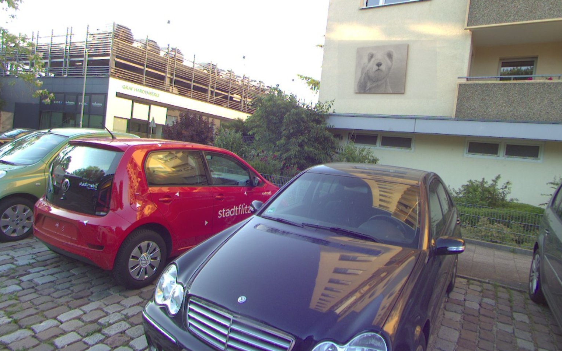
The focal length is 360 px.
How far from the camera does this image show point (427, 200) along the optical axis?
3081 mm

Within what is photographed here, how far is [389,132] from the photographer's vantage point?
1242 cm

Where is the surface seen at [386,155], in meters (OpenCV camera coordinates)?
(3.64, -0.66, 12.58)

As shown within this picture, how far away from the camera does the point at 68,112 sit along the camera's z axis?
29816mm

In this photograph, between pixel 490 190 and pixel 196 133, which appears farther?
pixel 196 133

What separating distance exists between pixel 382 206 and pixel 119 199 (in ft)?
10.1

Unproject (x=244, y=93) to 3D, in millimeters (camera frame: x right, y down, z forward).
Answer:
(-4098, -8913, 40958)

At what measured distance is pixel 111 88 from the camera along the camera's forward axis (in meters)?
27.6

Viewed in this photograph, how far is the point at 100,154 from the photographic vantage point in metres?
3.71

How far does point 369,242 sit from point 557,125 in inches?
312

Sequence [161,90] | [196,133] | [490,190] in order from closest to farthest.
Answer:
[490,190]
[196,133]
[161,90]

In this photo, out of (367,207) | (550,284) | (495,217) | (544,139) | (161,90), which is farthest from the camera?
(161,90)

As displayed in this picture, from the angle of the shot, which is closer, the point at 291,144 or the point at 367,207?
the point at 367,207

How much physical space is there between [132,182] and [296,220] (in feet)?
5.49

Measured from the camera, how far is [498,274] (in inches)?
206

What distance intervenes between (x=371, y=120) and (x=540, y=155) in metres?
4.80

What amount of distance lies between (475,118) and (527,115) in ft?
4.15

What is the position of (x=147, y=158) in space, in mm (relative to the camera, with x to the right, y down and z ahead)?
(-1420, -172, 3865)

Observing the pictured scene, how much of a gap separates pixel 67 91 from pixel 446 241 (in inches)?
1325

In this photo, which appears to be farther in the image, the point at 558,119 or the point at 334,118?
the point at 334,118

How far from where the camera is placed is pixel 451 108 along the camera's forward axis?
11408 millimetres

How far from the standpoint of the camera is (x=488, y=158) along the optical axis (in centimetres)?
1094

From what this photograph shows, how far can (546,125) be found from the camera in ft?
31.2
